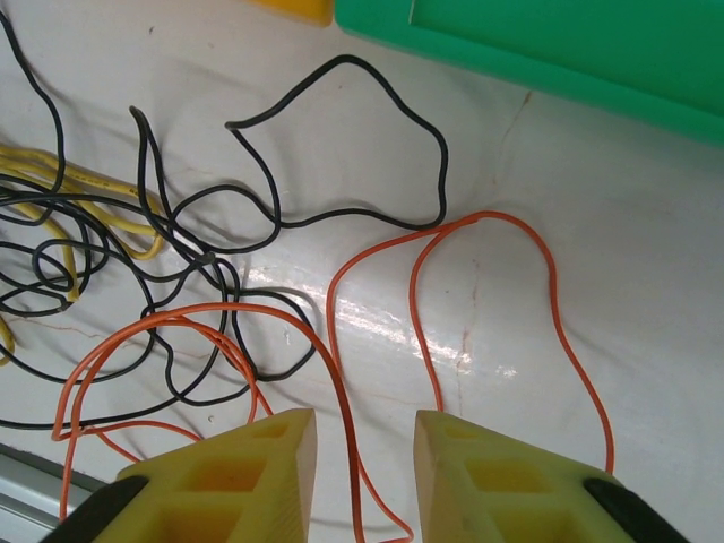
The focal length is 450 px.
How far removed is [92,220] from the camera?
5.77 inches

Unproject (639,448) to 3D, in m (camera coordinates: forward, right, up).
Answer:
(0.143, 0.091, -0.058)

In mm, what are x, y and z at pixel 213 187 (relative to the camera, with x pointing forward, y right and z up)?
(140, -46, 27)

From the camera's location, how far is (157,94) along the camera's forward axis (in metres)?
0.14

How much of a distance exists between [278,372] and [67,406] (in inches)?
3.74

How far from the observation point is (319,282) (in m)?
0.14

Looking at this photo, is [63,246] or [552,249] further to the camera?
[63,246]

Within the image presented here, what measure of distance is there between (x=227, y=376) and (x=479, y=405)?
89 mm

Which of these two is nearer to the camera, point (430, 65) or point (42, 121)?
point (430, 65)

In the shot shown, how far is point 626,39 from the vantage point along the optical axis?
78 mm

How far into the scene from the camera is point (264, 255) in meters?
0.14

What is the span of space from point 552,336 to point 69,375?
0.18 m

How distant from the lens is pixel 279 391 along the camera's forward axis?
0.524ft

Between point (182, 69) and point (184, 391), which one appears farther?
point (184, 391)

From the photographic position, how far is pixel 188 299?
15.4 centimetres

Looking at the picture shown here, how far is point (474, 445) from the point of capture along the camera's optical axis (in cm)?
7.4

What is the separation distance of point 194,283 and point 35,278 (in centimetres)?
6.4

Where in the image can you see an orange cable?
(336, 363)
